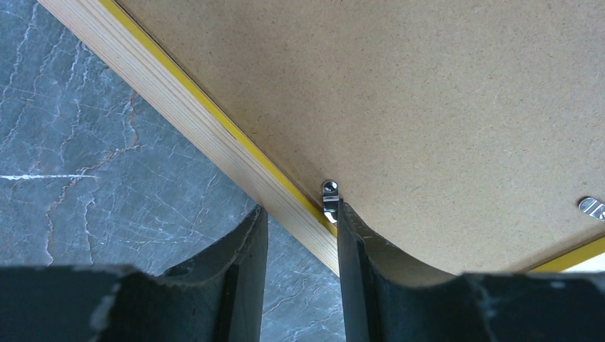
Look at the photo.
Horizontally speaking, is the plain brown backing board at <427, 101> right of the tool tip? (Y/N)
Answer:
Y
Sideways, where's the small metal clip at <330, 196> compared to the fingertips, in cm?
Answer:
right 1.4 cm
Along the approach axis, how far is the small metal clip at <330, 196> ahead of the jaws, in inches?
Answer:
0.3 in
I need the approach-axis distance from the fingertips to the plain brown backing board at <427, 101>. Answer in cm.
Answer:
2.7 cm
